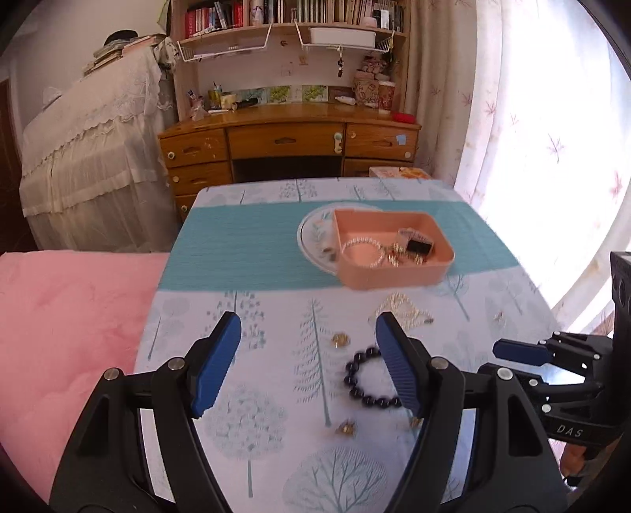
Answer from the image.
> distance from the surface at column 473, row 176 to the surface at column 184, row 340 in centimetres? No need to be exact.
around 89 cm
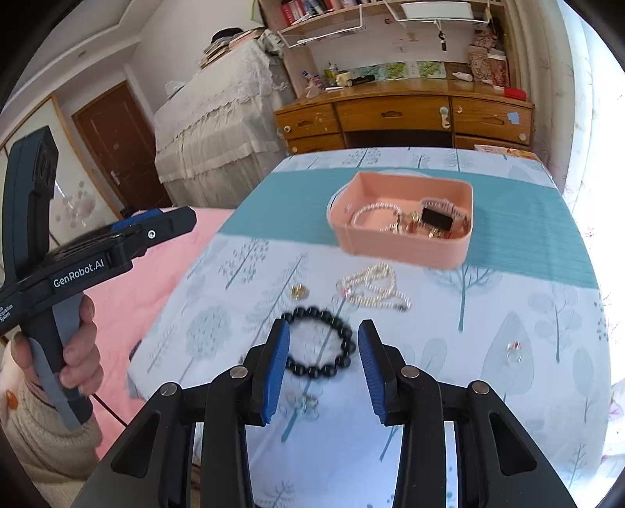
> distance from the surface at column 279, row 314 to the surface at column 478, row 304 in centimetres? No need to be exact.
around 23 cm
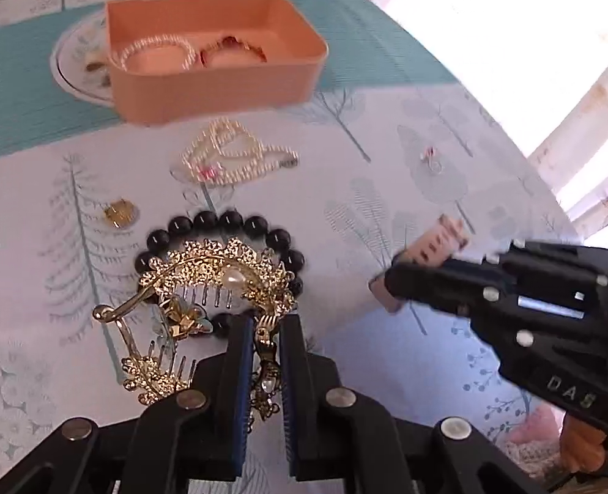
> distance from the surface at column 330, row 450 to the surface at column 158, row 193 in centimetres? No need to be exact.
around 20 cm
